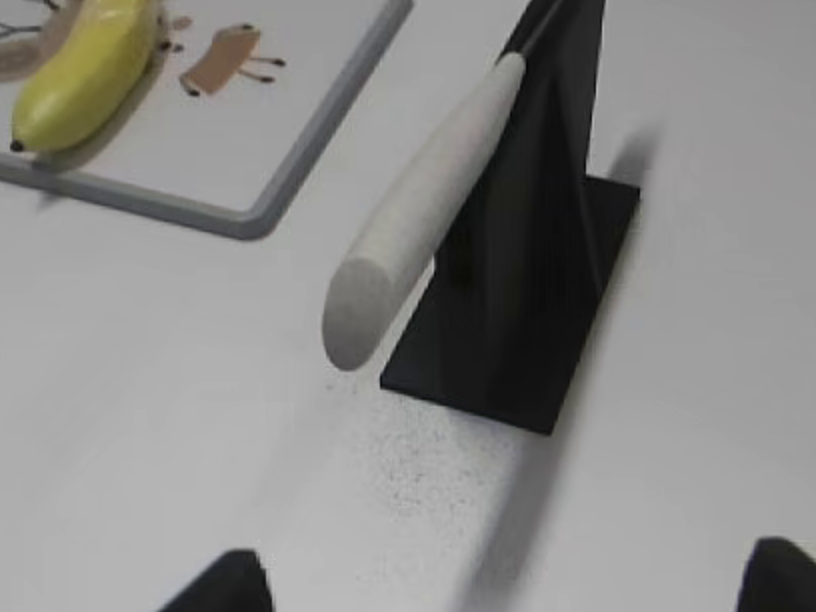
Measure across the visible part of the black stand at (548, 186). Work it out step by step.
Real size ≈ 16.5 cm
Opposite edges: (464, 410), (599, 51)
Apparent size = √((599 − 464)² + (410 − 51)²) = 384 px
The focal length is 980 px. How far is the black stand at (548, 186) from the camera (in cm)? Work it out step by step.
Distance = focal length × real size ÷ apparent size = 980 × 16.5 ÷ 384 = 42.1 cm
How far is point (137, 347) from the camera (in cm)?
43.1
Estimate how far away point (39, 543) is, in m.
0.377
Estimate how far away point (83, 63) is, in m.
0.484
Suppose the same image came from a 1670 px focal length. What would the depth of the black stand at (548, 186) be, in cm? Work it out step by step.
Distance = focal length × real size ÷ apparent size = 1670 × 16.5 ÷ 384 = 71.8 cm
